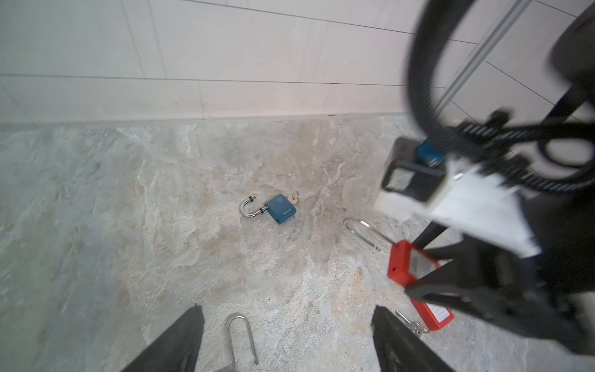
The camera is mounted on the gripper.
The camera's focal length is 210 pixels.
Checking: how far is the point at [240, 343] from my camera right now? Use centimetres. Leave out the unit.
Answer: 26.3
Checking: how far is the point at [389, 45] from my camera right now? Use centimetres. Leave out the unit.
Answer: 52.9
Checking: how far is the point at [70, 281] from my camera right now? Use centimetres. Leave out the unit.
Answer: 26.3
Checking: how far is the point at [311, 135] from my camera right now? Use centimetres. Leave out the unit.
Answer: 53.1
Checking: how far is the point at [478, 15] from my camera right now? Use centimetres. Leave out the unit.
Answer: 53.9
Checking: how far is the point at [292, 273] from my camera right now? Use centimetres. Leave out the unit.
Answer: 32.5
